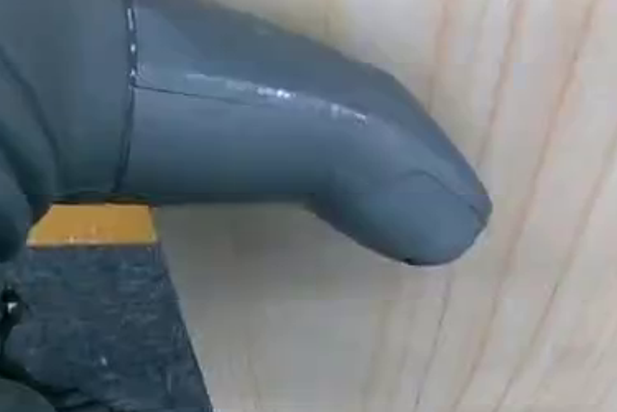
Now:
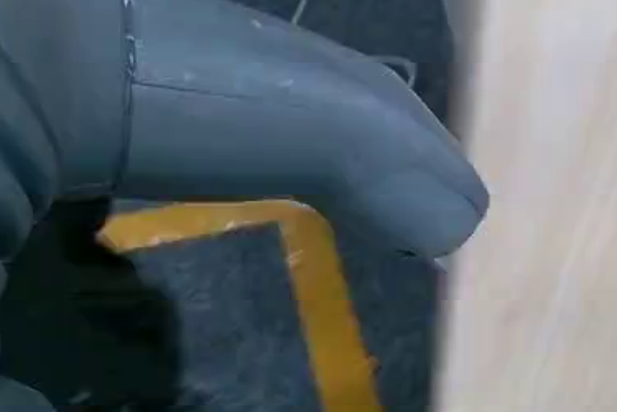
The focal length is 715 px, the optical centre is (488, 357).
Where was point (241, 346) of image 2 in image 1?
[166, 374]
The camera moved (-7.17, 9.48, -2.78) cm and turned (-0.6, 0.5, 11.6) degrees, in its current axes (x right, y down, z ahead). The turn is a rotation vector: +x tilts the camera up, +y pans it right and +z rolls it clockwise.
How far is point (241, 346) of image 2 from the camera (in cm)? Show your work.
Same point in image 1: (166, 374)
Lens distortion: small
With the camera's turn undone = (166, 374) rotated by (0.6, -0.5, -11.6) degrees = (168, 432)
Disparity in y = 432 - 346 = 86 px
Pixels from centre = 432 - 357 = 75 px
Depth = (focal length · move down - pixels from centre · move ahead) / disparity = (715 · 9.48 - 75 · (-2.78)) / 86 = (6778.2 - (-208.5)) / 86 = 6986.7 / 86 = 81.2 cm
